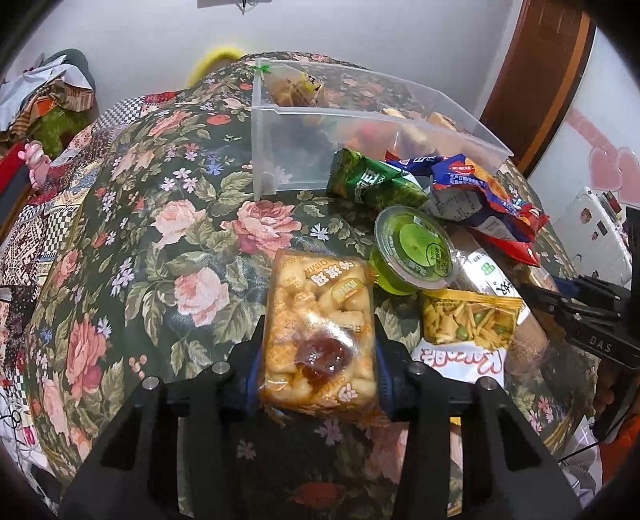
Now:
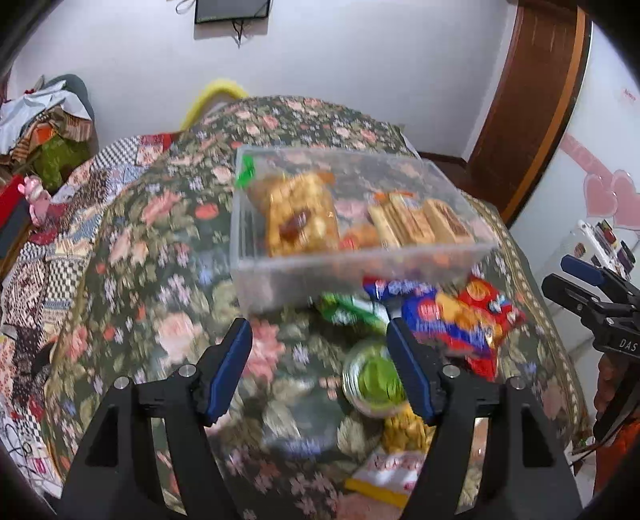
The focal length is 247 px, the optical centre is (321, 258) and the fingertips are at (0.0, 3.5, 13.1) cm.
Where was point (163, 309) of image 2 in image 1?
[164, 197]
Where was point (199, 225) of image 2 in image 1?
[210, 129]
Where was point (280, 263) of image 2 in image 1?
[303, 110]
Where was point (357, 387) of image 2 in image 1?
[394, 251]
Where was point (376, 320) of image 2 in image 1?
[406, 181]
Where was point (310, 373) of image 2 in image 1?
[330, 251]
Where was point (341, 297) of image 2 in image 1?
[366, 157]
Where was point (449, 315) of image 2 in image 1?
[480, 174]
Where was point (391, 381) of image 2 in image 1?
[430, 247]
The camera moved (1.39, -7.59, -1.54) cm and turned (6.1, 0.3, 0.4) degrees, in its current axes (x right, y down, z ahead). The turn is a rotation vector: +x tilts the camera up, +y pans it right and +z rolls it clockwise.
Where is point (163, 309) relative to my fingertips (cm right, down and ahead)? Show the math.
In image 1: (164, 197)
Lens distortion: too large to triangulate
Estimated depth ~ 18.4 cm
Right of the camera ~ -14.1 cm
Down from the camera ~ 4.6 cm
From the fingertips = (right, down, depth) - fingertips = (-14.1, 4.6, 18.4) - (0.0, 3.5, 13.1) = (-14.1, 1.1, 5.3) cm
Is that point where the fingertips would close? no
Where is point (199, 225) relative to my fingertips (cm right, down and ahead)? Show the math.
In image 1: (210, 129)
Lens distortion: too large to triangulate
Estimated depth ~ 24.6 cm
Right of the camera ~ -13.4 cm
Down from the camera ~ -3.7 cm
From the fingertips = (right, down, depth) - fingertips = (-13.4, -3.7, 24.6) - (0.0, 3.5, 13.1) = (-13.4, -7.2, 11.5) cm
Is that point where the fingertips would close? no
